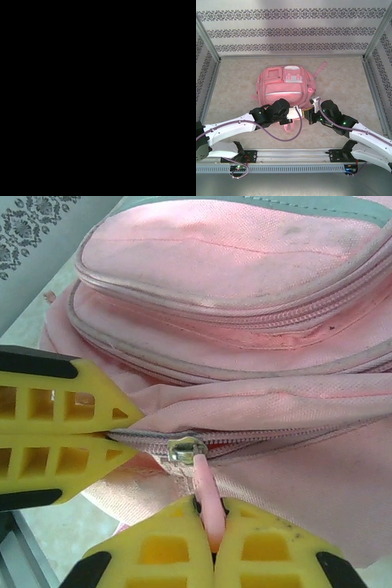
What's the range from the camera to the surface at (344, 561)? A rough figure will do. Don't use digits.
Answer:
Six centimetres
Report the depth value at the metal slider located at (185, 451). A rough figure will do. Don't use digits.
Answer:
Eleven centimetres
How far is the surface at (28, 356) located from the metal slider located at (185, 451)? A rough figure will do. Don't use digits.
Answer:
Six centimetres
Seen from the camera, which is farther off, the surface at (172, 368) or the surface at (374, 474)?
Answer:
The surface at (172, 368)
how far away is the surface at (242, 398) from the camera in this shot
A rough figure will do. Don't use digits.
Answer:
Eleven centimetres
